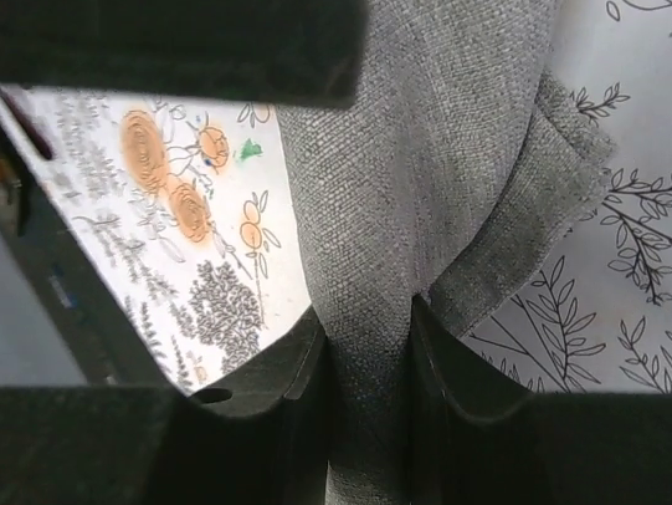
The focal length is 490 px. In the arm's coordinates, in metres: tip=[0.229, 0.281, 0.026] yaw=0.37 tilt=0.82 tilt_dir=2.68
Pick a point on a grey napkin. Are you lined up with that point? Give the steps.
Grey napkin: pixel (440, 188)
Spot straight below the gripper: (395, 289)
Error right in the picture ≈ 0.028 m
Error up in the picture ≈ 0.041 m
Picture right, in the arm's axes = (cos(yaw), sin(yaw)) = (cos(0.37), sin(0.37)) = (0.932, 0.362)
Picture up, in the arm's axes = (-sin(yaw), cos(yaw)) = (-0.362, 0.932)
Move = error right × picture right + error up × picture up = 0.028 × (0.932, 0.362) + 0.041 × (-0.362, 0.932) = (0.011, 0.048) m
Target = tip + move = (0.229, 0.281) + (0.011, 0.048) = (0.240, 0.329) m
Length of the move = √(0.011² + 0.048²) = 0.049 m
Lined up (within 0.02 m)? 0.049 ≥ 0.02, so no
